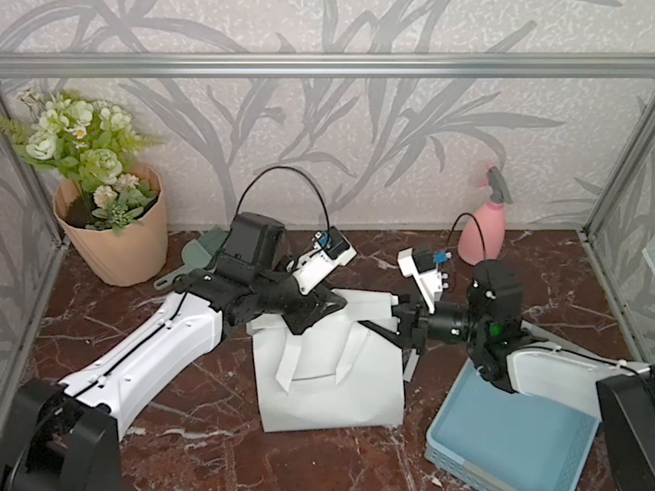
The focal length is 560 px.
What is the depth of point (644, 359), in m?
1.083
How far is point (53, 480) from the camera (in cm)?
48.1
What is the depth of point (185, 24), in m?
0.930
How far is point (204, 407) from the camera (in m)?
0.969
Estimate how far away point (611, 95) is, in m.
1.032
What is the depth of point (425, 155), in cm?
114.0
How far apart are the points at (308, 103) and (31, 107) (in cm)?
48.2
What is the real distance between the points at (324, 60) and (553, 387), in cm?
65.2
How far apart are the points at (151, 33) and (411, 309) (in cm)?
62.4
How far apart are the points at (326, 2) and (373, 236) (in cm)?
48.9
